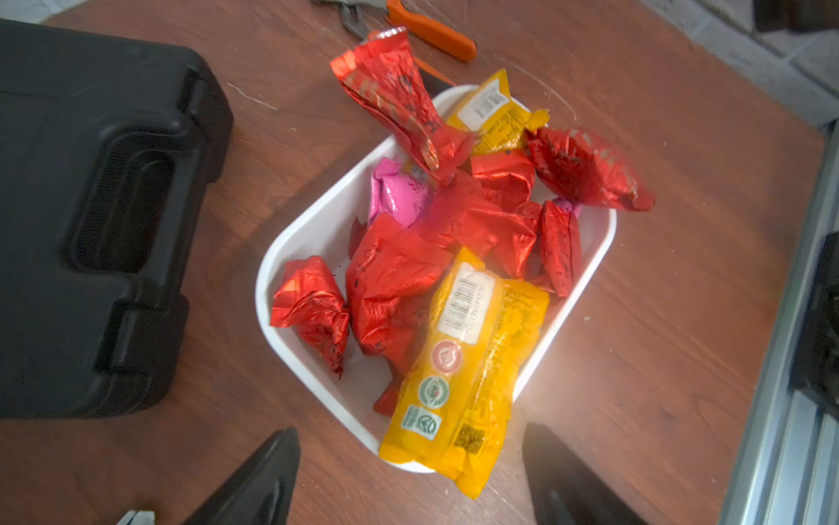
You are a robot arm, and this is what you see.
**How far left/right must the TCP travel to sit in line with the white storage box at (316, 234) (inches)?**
2.5 inches left

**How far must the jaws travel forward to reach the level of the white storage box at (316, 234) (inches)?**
about 4.6 inches

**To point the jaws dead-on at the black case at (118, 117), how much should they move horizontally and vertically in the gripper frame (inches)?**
7.5 inches left, then 3.3 inches up

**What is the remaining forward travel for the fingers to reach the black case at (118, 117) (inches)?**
about 5.8 inches

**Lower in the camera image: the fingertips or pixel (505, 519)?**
pixel (505, 519)

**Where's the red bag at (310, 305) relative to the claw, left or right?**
left

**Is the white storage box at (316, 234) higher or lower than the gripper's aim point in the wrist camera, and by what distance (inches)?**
0.8 inches up

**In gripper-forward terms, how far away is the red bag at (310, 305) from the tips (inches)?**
about 3.2 inches

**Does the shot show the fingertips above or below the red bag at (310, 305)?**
below

